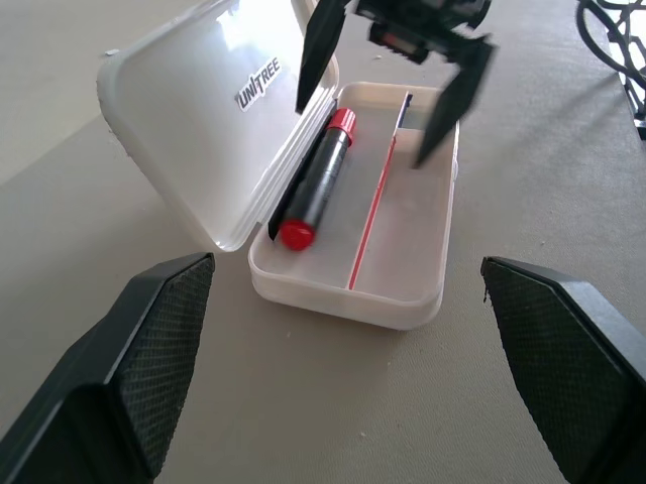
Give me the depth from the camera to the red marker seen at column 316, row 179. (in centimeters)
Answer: 21.9 cm
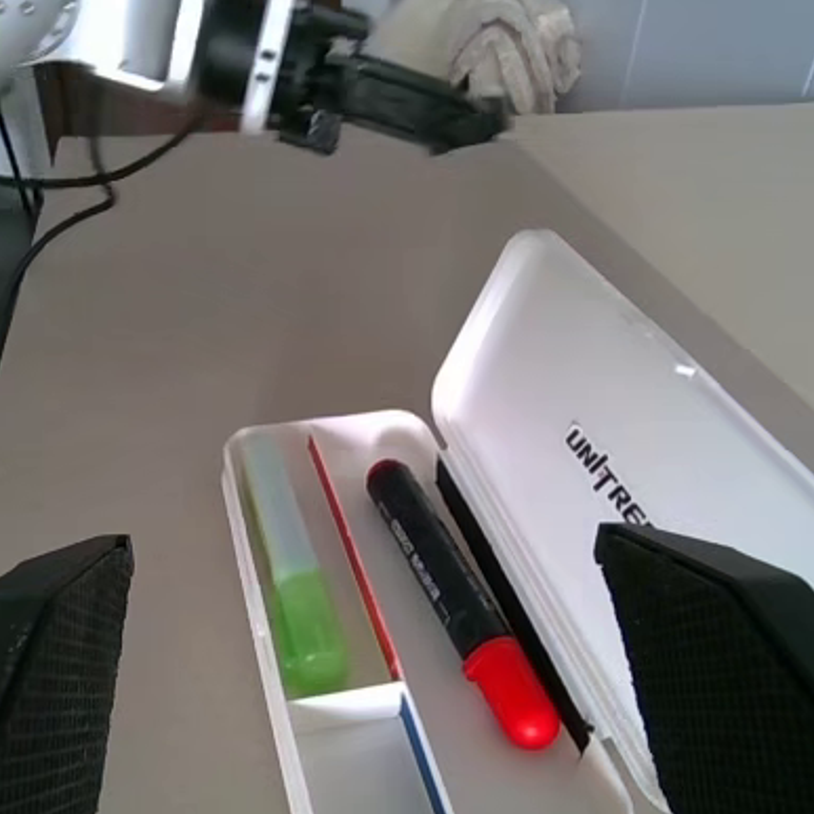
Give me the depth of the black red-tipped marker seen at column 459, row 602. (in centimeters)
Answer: 27.7 cm
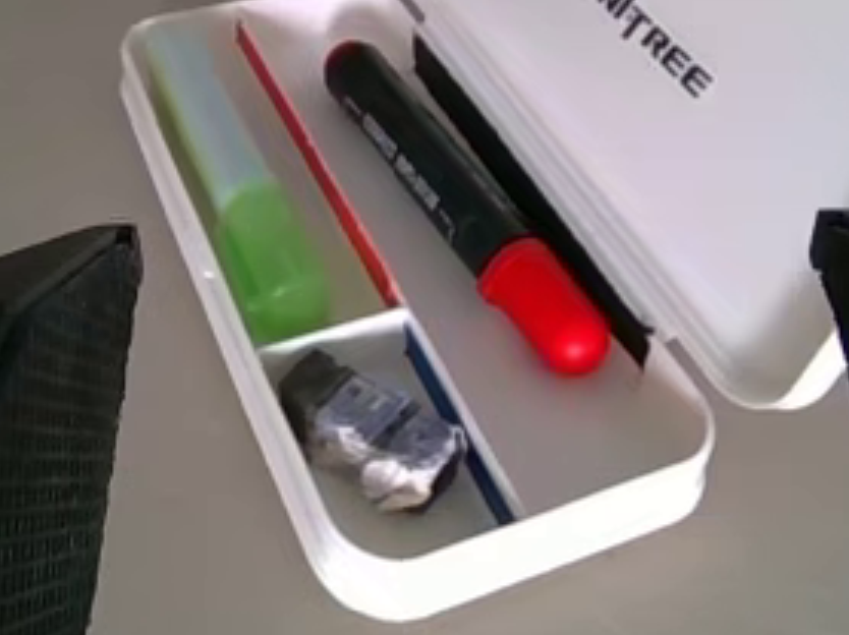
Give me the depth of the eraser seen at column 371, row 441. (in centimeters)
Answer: 24.9 cm
